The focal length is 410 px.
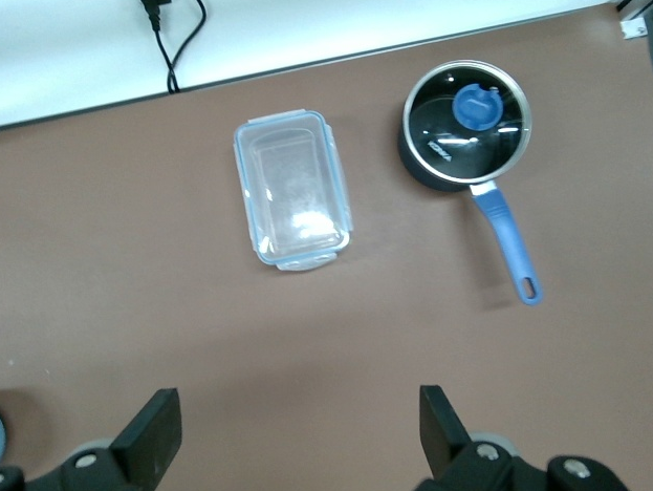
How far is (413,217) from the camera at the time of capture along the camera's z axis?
0.631 m

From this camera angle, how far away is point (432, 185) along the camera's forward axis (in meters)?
0.607

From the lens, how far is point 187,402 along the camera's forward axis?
61.7 centimetres

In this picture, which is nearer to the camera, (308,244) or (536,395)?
(308,244)

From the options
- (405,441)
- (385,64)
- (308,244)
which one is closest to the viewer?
(308,244)

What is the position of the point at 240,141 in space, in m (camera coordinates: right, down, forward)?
(-0.122, -0.148, 0.576)

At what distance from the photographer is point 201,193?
0.639 meters

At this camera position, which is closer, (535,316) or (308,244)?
(308,244)

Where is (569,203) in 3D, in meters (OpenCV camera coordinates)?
(0.379, -0.066, 0.626)

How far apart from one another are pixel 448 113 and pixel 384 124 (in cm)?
10.6

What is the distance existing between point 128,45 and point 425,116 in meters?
0.487

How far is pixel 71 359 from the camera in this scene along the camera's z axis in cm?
62.6

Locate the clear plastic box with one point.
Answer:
(294,192)

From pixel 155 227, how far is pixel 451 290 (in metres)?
0.471

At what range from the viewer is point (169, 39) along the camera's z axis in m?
0.652

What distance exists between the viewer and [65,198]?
0.643 meters

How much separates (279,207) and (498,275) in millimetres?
349

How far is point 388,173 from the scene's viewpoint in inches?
25.05
